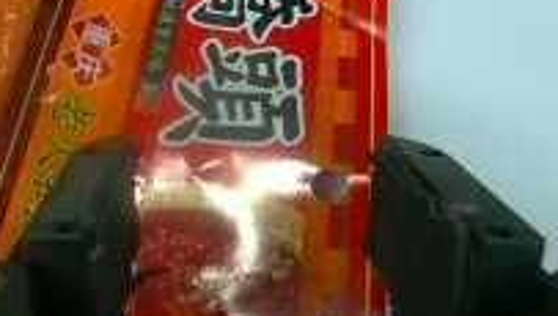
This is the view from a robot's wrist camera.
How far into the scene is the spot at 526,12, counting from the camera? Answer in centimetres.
around 18.3cm
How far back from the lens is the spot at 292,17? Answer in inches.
around 6.2in
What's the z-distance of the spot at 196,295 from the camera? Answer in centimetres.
around 12.2cm
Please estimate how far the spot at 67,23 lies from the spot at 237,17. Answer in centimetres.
around 4.4cm
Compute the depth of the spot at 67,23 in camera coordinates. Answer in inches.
around 5.8in
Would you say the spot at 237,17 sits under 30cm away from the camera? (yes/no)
yes
